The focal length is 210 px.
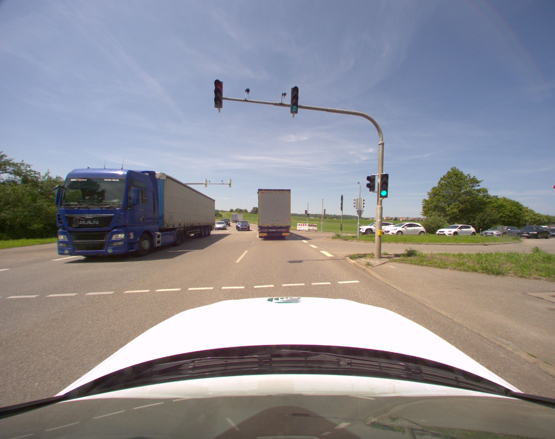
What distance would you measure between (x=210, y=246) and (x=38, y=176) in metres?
18.9

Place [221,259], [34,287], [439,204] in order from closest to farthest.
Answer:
[34,287] < [221,259] < [439,204]

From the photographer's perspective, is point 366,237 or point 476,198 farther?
point 476,198

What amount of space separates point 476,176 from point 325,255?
122ft

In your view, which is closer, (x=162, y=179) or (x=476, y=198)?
(x=162, y=179)

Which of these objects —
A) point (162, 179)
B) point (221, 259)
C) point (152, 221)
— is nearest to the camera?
point (221, 259)

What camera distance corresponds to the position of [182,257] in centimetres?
892

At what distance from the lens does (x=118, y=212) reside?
834 centimetres

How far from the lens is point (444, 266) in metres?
6.46

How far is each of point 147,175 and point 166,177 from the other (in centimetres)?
117

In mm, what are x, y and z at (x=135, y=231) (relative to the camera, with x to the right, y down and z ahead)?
(-5993, 548, 8525)

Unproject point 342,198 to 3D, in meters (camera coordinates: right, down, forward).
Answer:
(5.01, -1.62, 17.09)

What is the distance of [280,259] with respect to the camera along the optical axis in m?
8.39

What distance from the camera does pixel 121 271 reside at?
6.51 meters

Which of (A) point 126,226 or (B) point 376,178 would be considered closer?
(B) point 376,178

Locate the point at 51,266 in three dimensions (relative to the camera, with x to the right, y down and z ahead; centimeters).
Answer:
(-827, 170, 747)

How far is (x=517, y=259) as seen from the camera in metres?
6.37

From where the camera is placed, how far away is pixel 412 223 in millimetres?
22207

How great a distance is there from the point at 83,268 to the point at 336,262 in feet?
28.2

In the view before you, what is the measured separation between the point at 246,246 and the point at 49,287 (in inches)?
341

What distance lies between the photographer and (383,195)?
751 centimetres

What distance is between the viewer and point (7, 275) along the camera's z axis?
6.16 meters

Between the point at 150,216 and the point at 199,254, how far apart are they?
2836mm
